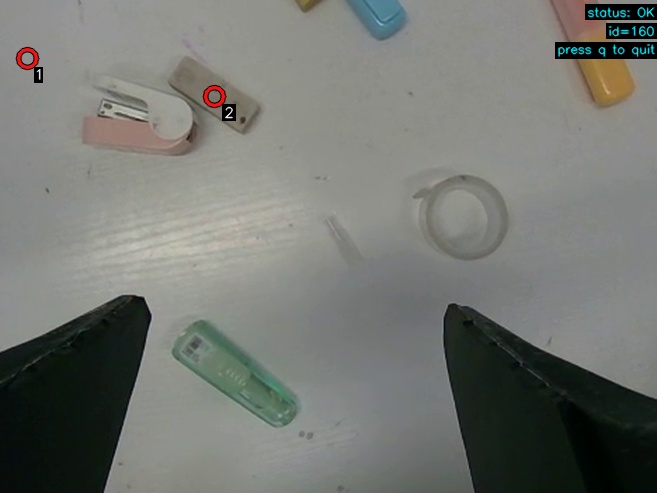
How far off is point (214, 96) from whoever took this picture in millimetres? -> 329 millimeters
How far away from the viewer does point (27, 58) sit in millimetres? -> 335 millimeters
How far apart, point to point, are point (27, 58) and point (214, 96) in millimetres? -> 121 millimeters
